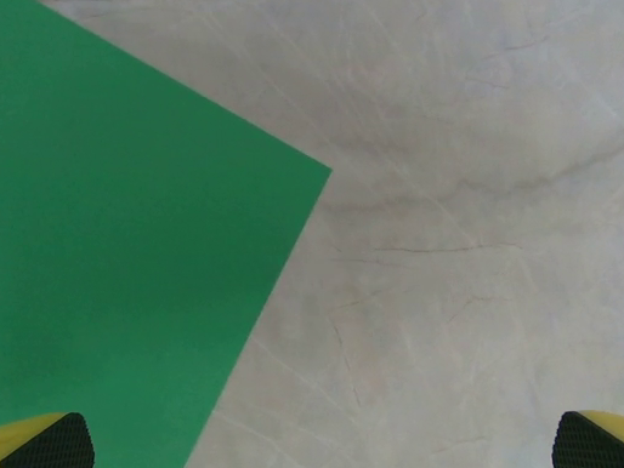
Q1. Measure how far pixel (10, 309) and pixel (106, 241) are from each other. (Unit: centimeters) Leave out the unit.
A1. 2.5

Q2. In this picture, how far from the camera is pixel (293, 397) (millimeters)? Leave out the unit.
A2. 122

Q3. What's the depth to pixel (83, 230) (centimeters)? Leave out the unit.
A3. 10.8

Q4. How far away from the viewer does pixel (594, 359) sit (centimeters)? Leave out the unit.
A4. 14.4

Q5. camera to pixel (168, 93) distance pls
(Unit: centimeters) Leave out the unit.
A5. 11.2

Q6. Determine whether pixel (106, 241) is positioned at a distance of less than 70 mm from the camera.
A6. No

